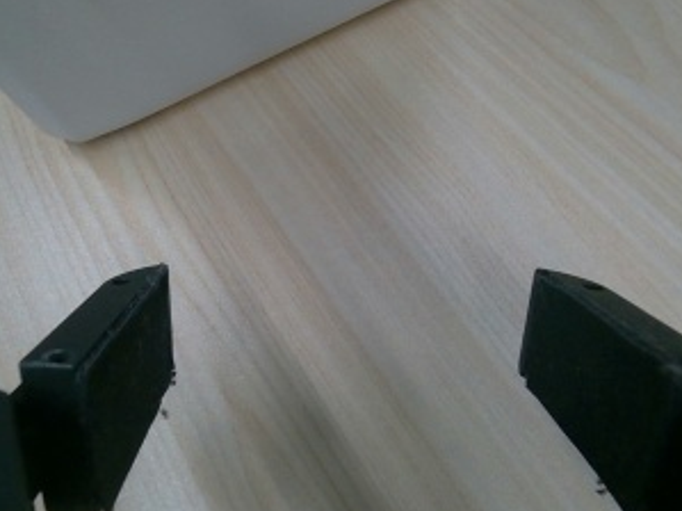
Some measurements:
Input: How far away from the viewer does pixel column 402, row 140 sit? A rough figure will do.
Output: 17cm.
Input: Let me know the depth of pixel column 507, row 420. A rough figure will do.
Output: 14cm.
Input: What's the depth of pixel column 639, row 71 in this frame? A rough figure will do.
Output: 18cm.
Input: Tell me how far it is between pixel column 639, row 71 and pixel column 272, row 370. A rough figure will do.
Output: 16cm.
Input: Pixel column 272, row 370 is how far from the camera? A rough figure will do.
Output: 14cm.
Input: For this photo, is pixel column 562, row 334 or pixel column 457, row 140 closer to the camera?
Output: Pixel column 562, row 334.
Input: If I'm looking through this camera, how far away is pixel column 156, row 94? A rough figure will do.
Output: 15cm.
